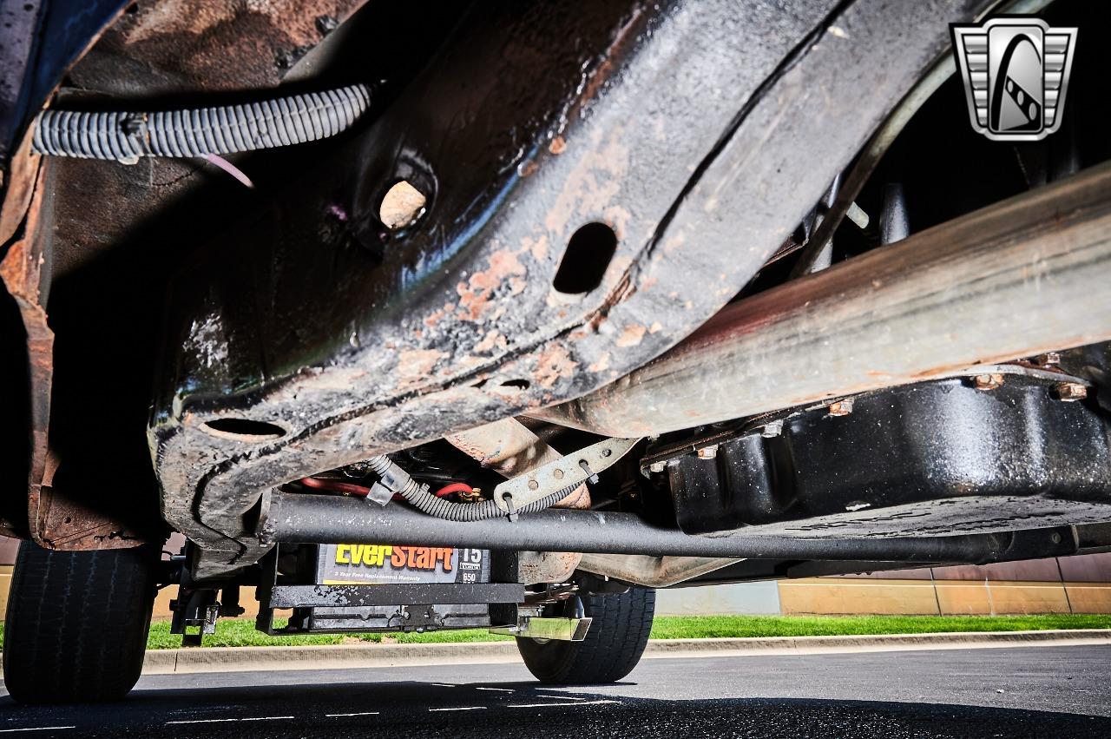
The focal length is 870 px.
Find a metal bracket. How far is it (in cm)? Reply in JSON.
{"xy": [560, 473], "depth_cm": 76.1}
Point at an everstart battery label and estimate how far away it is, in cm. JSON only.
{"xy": [399, 564], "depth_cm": 108.7}
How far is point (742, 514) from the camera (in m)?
0.780
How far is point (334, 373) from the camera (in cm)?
47.4
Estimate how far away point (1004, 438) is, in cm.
67.2
